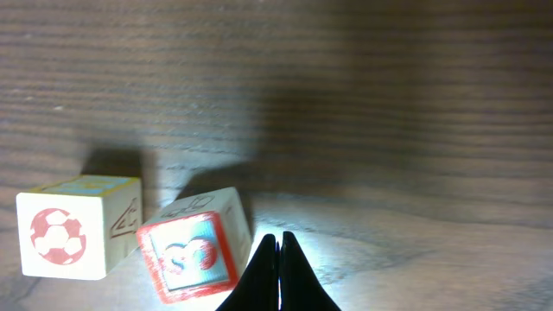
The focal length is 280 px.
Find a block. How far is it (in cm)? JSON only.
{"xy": [79, 212], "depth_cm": 9.6}
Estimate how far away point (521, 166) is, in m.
0.114
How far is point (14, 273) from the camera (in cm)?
13.3
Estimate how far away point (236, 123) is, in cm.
11.8
